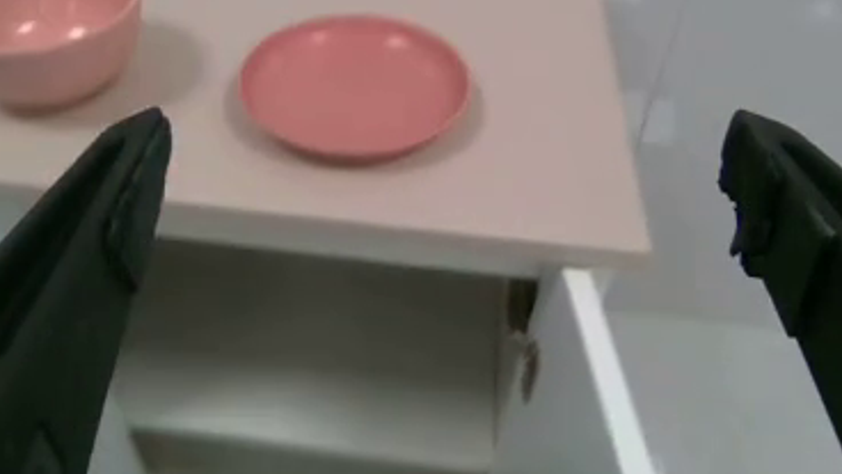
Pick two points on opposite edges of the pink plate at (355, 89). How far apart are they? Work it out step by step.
Real span ≈ 16.9 cm
Endpoints: (236, 89), (472, 89)
Span in the image = 472 - 236 = 236 px
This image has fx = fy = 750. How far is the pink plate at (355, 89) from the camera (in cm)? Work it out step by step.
Distance from the camera = focal length * real span / span in the image = 750 * 16.9 / 236 = 53.7 cm
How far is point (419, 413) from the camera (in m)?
0.757
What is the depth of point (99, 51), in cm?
50.1
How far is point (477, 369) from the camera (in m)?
0.790
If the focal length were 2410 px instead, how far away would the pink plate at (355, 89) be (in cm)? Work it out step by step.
Distance from the camera = focal length * real span / span in the image = 2410 * 16.9 / 236 = 172.6 cm
